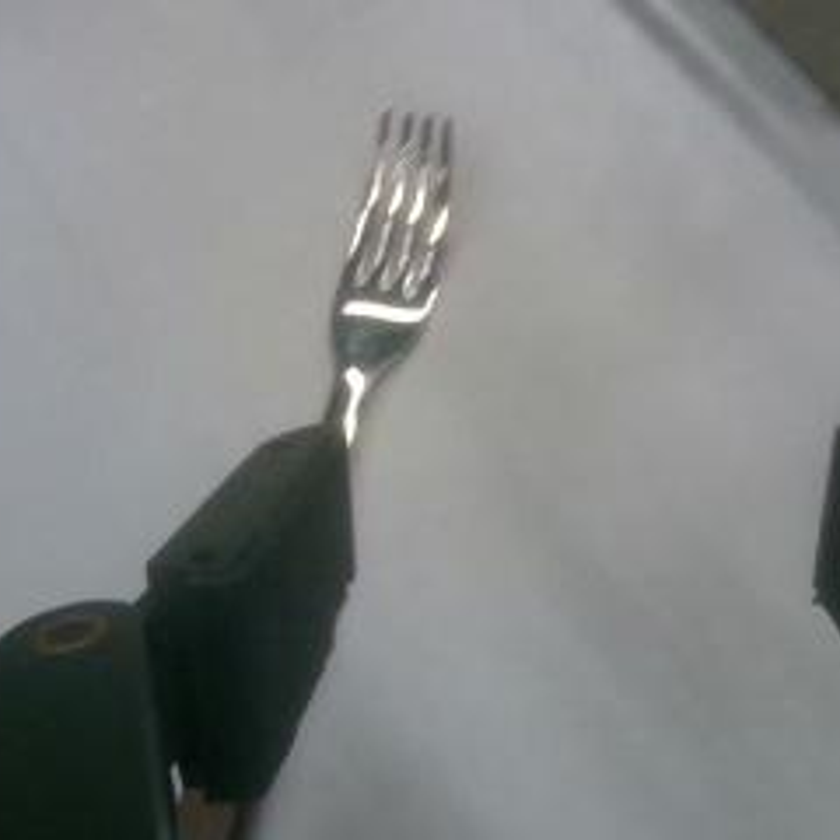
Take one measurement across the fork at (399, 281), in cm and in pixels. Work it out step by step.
Actual span ≈ 2.3 cm
Edges: (346, 268), (434, 290)
Apparent span = √((434 - 346)² + (290 - 268)²) = 91 px
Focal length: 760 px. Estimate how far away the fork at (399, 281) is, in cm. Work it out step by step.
Depth = focal length · actual span / apparent span = 760 · 2.3 / 91 = 19.2 cm
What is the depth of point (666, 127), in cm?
20.4
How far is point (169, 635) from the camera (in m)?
0.066
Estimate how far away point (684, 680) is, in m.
0.170
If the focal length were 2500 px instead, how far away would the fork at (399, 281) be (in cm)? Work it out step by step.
Depth = focal length · actual span / apparent span = 2500 · 2.3 / 91 = 63.2 cm
